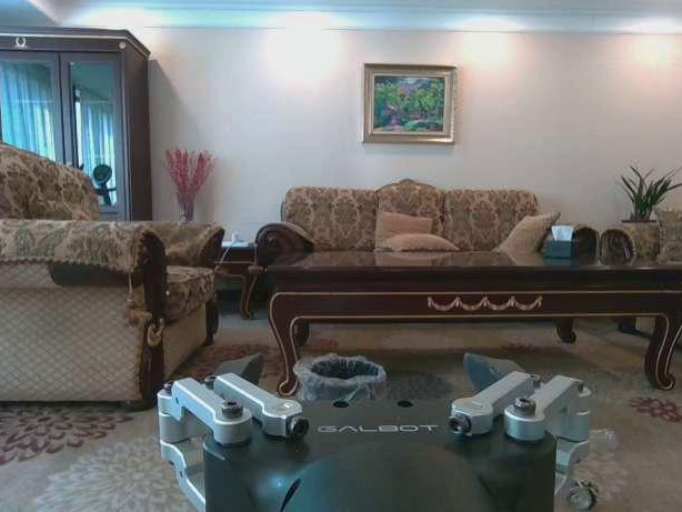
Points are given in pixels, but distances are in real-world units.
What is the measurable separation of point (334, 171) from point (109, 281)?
2.61m

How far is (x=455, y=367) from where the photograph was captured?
204.8cm

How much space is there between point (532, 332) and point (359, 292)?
1547 mm

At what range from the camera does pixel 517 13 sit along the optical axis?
3.73 meters

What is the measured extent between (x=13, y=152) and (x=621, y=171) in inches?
170.58

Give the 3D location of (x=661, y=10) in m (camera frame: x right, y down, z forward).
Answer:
(2.741, -2.101, 3.759)

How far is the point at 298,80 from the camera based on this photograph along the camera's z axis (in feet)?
12.17

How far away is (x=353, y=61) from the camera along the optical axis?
146.21 inches

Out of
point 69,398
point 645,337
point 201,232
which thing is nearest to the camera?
point 69,398

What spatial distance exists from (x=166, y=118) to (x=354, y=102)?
1600 millimetres

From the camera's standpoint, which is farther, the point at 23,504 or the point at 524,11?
the point at 524,11

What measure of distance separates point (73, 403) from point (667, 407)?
7.198 ft

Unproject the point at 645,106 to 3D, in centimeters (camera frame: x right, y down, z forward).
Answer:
(265.9, -130.8, 380.8)

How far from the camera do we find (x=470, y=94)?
12.334ft

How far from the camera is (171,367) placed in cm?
179.0

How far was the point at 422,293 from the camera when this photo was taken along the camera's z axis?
5.534 feet

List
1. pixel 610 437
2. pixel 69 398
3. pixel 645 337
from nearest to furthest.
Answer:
pixel 610 437 → pixel 69 398 → pixel 645 337

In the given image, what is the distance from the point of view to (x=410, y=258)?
6.747 ft

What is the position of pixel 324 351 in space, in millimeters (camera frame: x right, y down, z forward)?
(-84, 500, 2280)

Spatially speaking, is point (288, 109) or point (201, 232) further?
point (288, 109)

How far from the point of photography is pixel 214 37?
12.020 ft

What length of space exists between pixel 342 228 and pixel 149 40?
7.426 feet

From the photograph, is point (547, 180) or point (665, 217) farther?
point (547, 180)
